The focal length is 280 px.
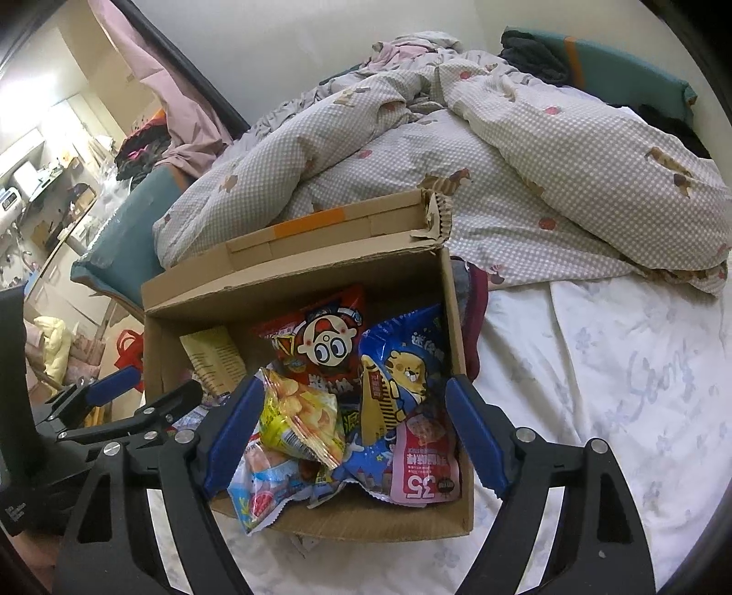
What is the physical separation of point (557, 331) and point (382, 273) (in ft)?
0.620

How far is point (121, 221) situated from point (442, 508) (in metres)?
0.744

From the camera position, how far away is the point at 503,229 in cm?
30.7

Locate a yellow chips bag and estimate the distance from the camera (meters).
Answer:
(301, 420), 0.175 meters

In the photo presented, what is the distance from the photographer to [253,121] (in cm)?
114.9

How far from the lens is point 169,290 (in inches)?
10.46

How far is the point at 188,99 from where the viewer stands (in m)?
0.684

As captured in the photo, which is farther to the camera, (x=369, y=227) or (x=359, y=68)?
(x=359, y=68)

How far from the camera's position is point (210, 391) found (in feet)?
0.769

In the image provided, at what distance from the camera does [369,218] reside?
13.08 inches

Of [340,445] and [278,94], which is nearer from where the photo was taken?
[340,445]

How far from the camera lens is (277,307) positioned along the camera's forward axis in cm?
24.5

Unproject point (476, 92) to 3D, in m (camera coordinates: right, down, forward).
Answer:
(0.202, -0.352, 0.337)

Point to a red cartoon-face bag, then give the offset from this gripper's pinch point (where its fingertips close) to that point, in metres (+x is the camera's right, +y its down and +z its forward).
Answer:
(320, 338), offset (-0.027, -0.011, 0.079)

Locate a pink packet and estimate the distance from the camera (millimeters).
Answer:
(425, 466), 174 millimeters

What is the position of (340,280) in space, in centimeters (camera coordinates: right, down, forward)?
(-1.0, -1.7, 19.8)

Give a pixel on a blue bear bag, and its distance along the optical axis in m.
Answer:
(403, 366), 0.183 m

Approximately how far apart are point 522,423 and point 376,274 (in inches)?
7.05

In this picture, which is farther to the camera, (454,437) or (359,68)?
(359,68)

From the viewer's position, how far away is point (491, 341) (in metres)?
0.245

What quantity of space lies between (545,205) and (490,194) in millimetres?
78
